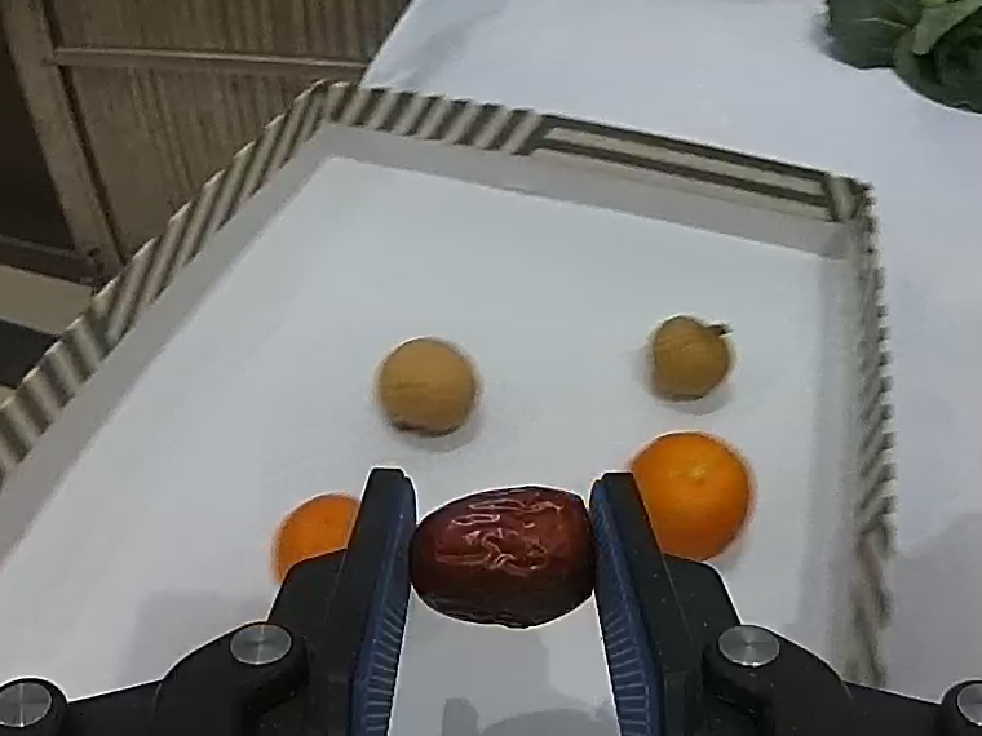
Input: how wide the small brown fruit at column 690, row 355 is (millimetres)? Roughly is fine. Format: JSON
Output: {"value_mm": 25}
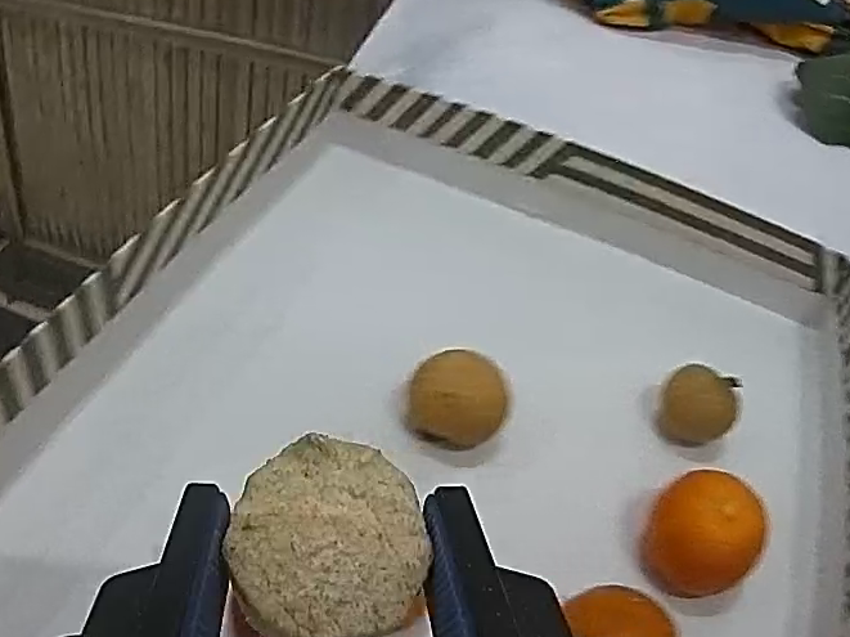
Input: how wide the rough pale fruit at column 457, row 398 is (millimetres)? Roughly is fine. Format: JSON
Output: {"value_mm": 29}
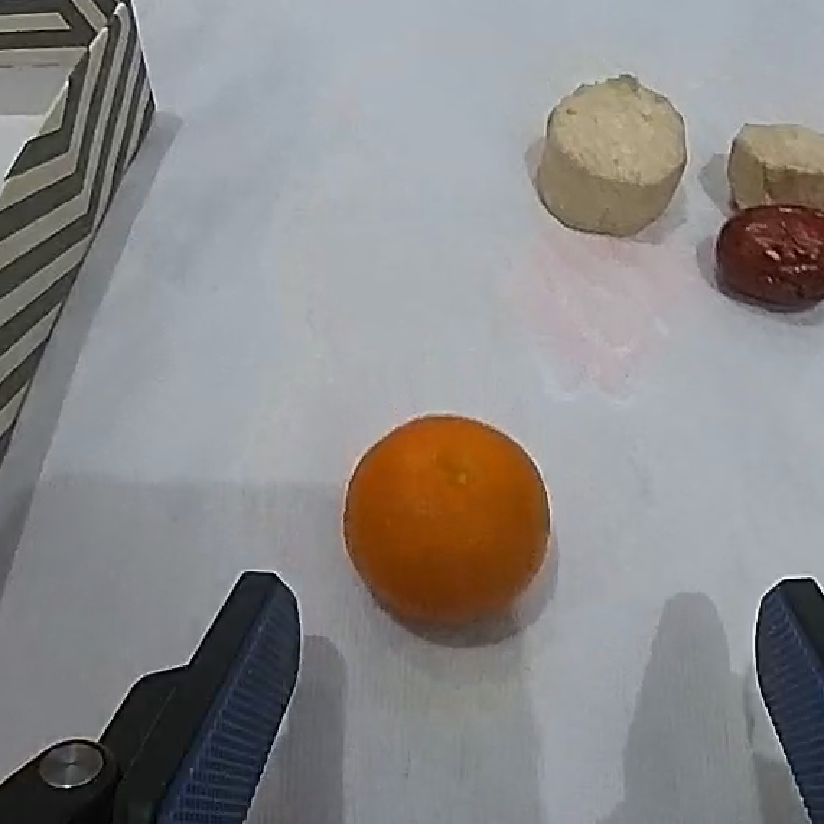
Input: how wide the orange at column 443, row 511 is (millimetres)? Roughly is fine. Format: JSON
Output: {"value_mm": 30}
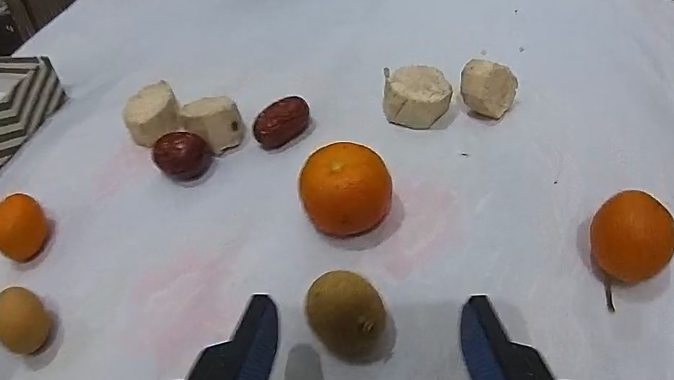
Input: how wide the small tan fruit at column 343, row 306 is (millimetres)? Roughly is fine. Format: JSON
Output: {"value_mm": 26}
